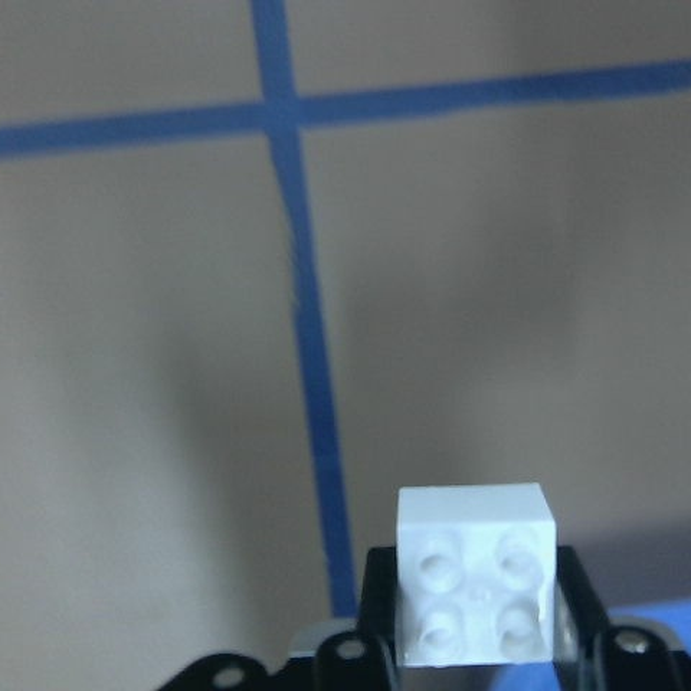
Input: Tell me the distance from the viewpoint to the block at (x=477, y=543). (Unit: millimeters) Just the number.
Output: 137
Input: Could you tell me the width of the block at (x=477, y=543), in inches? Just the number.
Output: 1.3
